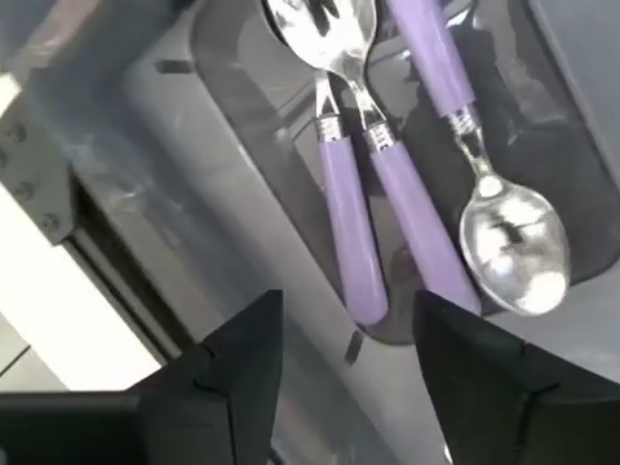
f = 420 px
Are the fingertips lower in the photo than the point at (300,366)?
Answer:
No.
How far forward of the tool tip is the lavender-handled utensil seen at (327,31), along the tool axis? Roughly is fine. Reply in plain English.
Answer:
Estimated 10 cm.
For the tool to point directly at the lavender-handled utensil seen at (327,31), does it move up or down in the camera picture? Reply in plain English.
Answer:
Up from the camera's view.
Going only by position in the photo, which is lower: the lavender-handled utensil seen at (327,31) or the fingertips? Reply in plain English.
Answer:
In the photo, the fingertips appear lower than the lavender-handled utensil seen at (327,31).
